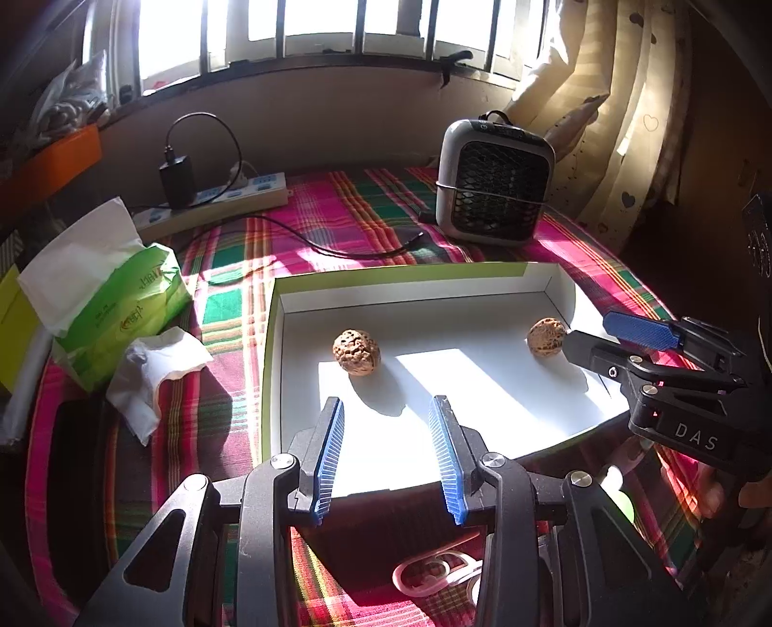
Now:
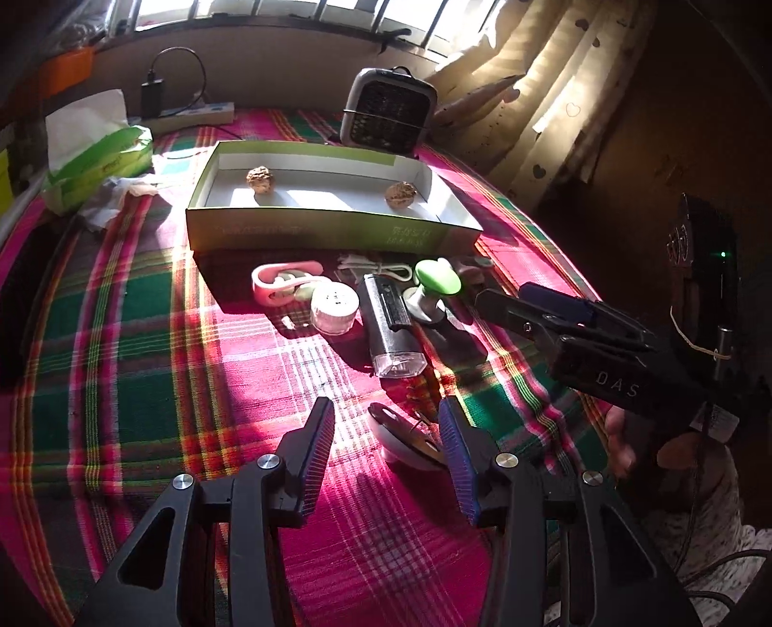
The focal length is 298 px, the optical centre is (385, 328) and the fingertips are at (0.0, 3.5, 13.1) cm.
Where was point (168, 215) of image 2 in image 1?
[230, 420]
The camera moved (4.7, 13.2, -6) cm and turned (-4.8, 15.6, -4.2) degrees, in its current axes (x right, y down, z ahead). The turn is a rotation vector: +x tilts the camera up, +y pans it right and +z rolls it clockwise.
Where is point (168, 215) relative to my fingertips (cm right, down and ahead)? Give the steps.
In image 1: (230, 420)
Lens distortion: too large to triangulate
Depth by eye ≈ 19.0 cm
Right of the camera ≈ -18.5 cm
Down from the camera ≈ -9.6 cm
Offset = (right, down, depth) - fingertips = (-18.5, -9.6, 19.0) - (0.0, 3.5, 13.1) = (-18.5, -13.1, 5.9) cm
Would closing now pinch that exact spot? no
